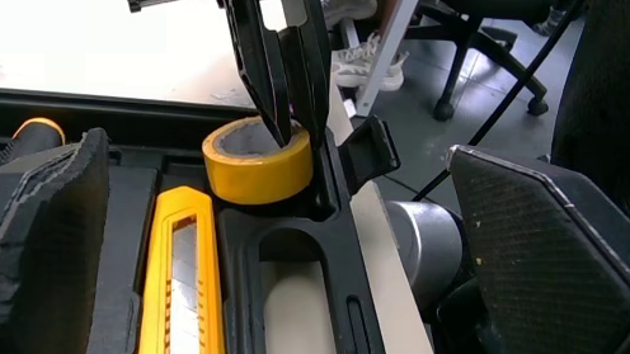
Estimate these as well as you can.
- Quick check: width of the tape roll, in cm?
- Approximately 4.5 cm.
- Give me the range from the camera to the tool case. I need it in cm.
- Its depth is about 17.8 cm.
